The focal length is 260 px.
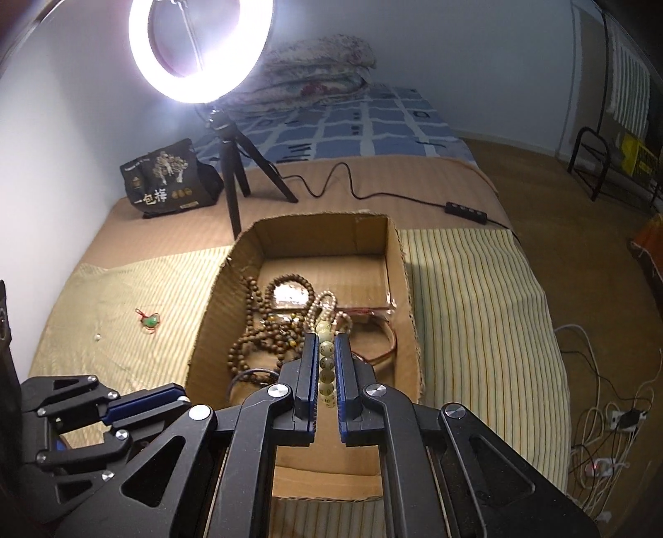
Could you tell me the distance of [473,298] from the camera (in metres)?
0.243

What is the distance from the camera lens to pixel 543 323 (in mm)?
211

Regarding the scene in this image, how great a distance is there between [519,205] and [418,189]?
78.8cm

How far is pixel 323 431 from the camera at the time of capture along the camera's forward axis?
185 millimetres

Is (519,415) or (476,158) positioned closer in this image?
(519,415)

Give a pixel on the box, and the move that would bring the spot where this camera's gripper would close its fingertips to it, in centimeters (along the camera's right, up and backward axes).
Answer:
(320,218), offset (-0.8, 9.9, -14.6)

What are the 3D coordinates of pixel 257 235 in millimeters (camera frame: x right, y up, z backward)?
(-82, 47, -292)

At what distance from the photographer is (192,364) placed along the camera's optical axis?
7.16 inches

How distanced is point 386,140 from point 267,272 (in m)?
0.486

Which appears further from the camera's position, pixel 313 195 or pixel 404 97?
pixel 404 97

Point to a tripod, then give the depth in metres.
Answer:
(229, 148), 0.311 metres

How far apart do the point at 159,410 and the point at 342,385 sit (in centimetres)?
10.4

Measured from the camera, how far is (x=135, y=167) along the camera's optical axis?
394 millimetres

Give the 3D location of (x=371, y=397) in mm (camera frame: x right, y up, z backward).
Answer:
(15, -39, -74)

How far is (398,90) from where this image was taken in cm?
104.2

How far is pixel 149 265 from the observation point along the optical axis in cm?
36.9

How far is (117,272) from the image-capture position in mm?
372

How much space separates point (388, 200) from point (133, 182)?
0.533 metres

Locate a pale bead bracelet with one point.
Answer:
(325, 364)

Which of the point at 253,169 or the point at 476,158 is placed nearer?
the point at 253,169
